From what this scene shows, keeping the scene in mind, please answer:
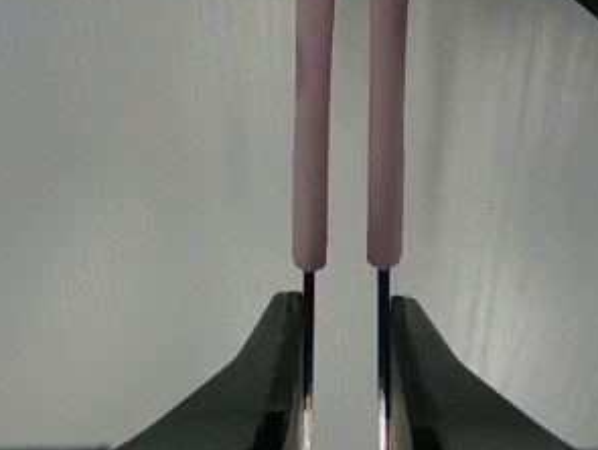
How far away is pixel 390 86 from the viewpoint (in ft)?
0.409

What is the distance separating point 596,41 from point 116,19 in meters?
0.113

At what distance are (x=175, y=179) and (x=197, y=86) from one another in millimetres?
34

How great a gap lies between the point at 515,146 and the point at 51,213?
14.4cm

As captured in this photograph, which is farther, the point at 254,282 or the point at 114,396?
the point at 114,396

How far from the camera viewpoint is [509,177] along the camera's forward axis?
0.632 feet

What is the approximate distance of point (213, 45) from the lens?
0.633ft

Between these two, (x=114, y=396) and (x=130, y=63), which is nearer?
(x=130, y=63)

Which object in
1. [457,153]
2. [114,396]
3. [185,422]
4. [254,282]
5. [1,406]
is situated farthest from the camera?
[1,406]

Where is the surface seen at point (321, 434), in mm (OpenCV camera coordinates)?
(8, 75, 285)

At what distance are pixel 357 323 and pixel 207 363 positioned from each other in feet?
0.209

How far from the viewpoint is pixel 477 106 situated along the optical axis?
182mm

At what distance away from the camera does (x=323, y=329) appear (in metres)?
0.250

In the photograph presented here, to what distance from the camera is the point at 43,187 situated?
244 millimetres

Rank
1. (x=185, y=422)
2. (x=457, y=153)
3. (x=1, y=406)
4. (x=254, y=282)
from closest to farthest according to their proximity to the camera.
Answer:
(x=185, y=422) → (x=457, y=153) → (x=254, y=282) → (x=1, y=406)

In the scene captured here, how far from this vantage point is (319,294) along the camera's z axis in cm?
24.0

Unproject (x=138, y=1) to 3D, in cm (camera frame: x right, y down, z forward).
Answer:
(-3.8, -5.3, 19.1)

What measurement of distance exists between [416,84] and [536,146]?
32 mm

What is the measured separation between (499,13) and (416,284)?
87 millimetres

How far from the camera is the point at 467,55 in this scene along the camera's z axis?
0.175 m

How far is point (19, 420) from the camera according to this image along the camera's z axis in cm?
34.6

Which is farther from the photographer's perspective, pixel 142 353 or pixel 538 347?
pixel 142 353

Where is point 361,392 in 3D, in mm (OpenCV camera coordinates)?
(21, 56, 265)
